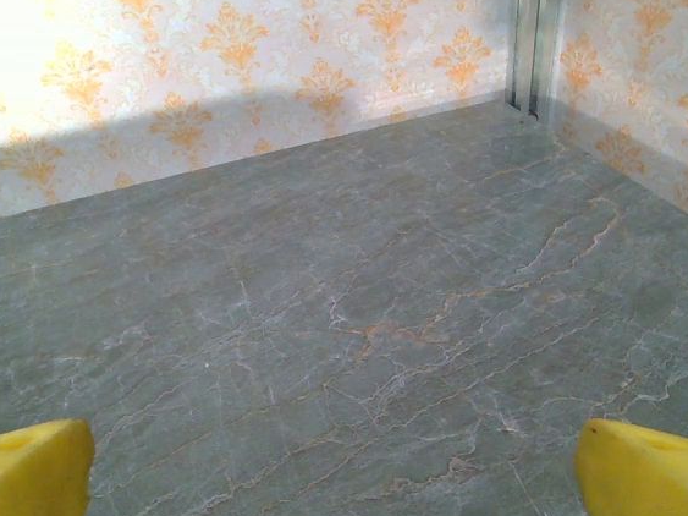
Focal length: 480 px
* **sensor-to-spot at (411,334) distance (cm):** 24.4
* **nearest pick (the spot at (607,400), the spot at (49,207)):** spot at (607,400)
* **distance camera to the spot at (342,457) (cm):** 19.5
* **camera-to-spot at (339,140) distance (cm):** 45.5
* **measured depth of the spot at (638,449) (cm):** 7.7
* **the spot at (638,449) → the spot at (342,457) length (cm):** 13.7
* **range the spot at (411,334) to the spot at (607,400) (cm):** 9.1
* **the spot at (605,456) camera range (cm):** 8.5
